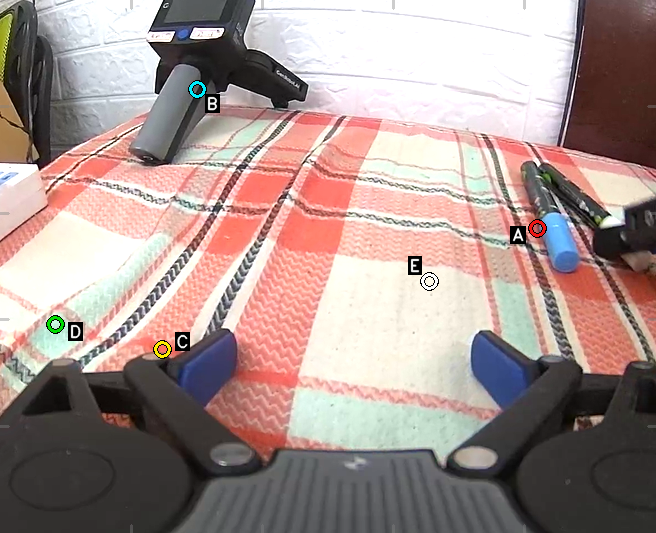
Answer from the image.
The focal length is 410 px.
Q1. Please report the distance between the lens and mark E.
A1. 19.1cm

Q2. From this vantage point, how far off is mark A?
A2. 24.0cm

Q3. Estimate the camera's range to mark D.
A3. 15.6cm

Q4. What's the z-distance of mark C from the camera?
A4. 15.5cm

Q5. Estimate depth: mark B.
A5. 32.2cm

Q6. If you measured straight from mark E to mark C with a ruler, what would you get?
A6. 12.2cm

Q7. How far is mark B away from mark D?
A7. 24.4cm

